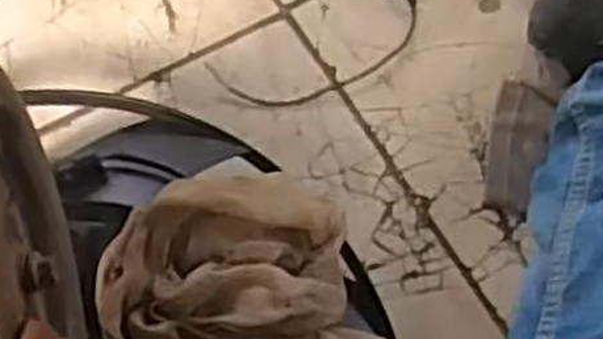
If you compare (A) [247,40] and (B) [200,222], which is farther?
(A) [247,40]

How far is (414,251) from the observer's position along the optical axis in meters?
0.71

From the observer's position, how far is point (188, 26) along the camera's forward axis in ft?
2.48

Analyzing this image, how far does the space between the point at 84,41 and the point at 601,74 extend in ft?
1.28

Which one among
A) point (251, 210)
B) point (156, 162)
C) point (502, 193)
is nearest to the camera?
point (251, 210)

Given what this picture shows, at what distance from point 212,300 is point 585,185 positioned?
0.887 ft

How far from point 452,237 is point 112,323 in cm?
28.7

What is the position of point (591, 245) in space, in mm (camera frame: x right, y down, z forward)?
(179, 46, 608)

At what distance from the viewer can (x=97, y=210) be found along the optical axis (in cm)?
63.6

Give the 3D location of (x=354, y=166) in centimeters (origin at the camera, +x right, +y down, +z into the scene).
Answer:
(4.0, -0.3, 73.0)

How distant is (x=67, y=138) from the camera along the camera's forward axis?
0.71 m

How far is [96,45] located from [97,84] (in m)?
0.04

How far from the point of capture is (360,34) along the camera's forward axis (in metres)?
0.77

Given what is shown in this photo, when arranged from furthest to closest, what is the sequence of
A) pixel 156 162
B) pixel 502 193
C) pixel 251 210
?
pixel 502 193 → pixel 156 162 → pixel 251 210

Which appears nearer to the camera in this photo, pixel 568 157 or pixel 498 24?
pixel 568 157

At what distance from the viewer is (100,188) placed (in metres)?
0.65

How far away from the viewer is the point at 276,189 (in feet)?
1.91

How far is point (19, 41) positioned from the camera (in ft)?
2.42

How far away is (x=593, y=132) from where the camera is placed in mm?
663

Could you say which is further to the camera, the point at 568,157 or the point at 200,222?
the point at 568,157

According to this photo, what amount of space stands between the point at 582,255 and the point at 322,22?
0.927 ft

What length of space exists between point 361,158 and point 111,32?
227 millimetres

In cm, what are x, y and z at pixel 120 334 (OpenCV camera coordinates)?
(-10.5, 9.5, 54.0)
